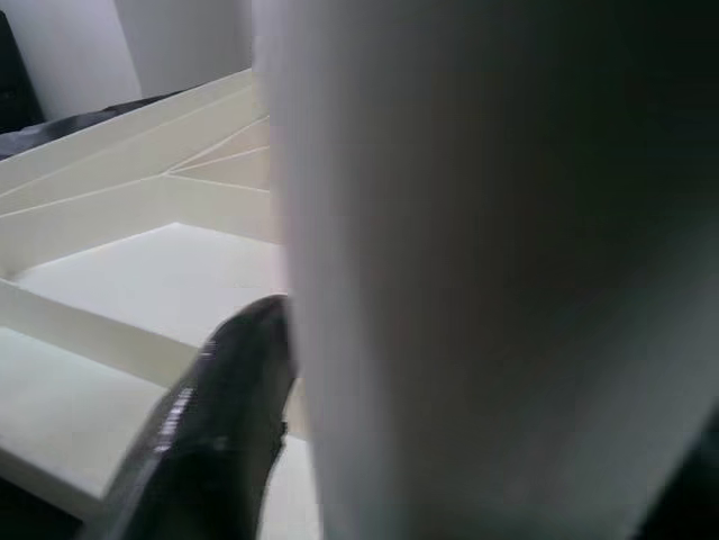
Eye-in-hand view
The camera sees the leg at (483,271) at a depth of 5.4 centimeters.
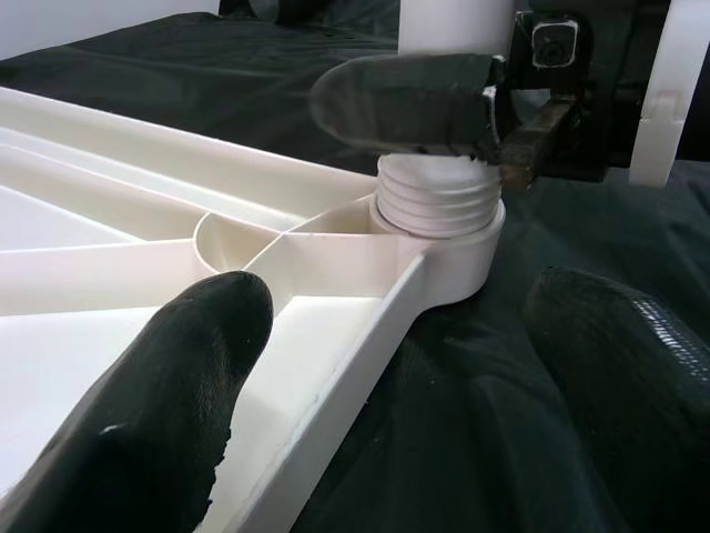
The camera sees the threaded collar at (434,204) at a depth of 17.3 centimeters.
